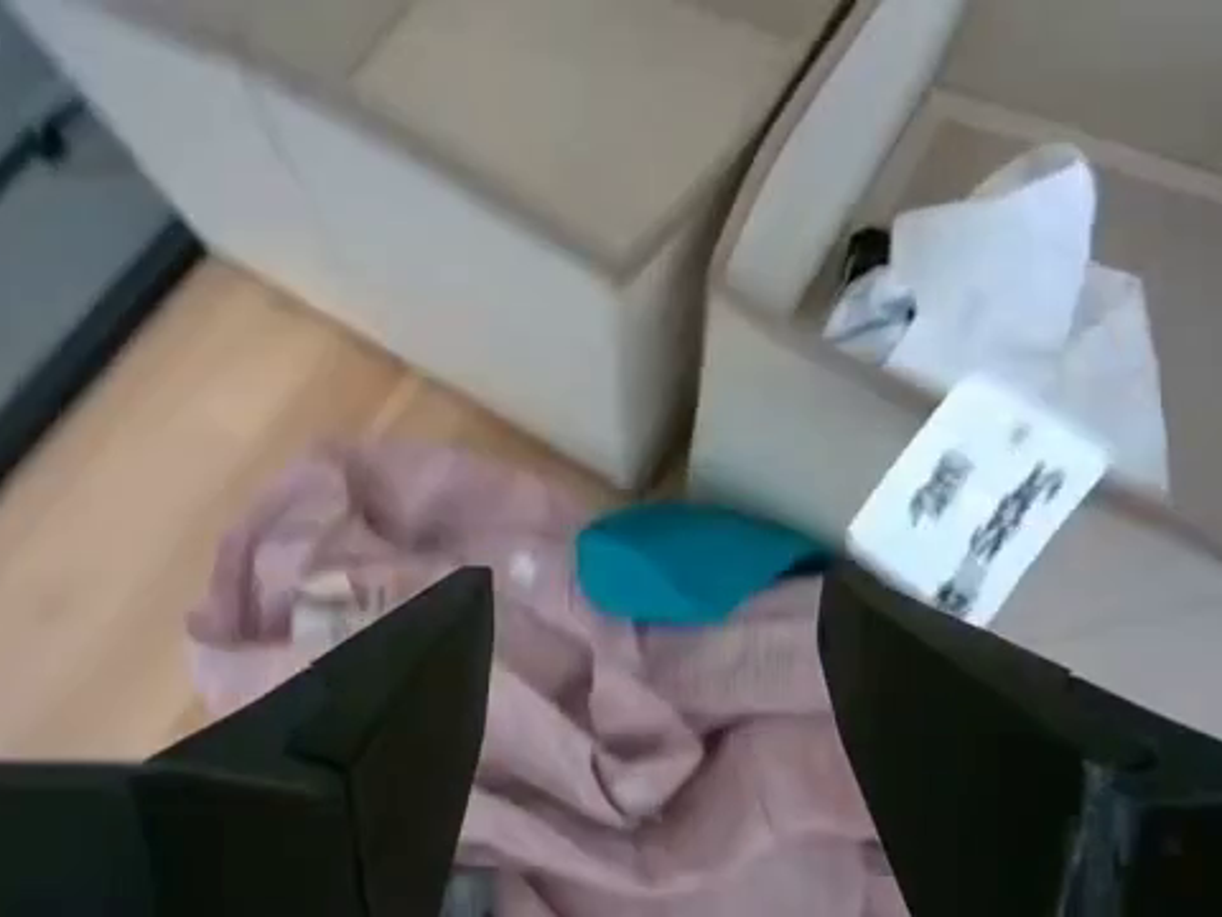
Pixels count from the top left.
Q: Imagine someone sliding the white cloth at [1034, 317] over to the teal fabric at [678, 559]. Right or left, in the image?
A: left
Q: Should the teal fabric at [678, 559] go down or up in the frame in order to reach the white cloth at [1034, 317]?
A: up
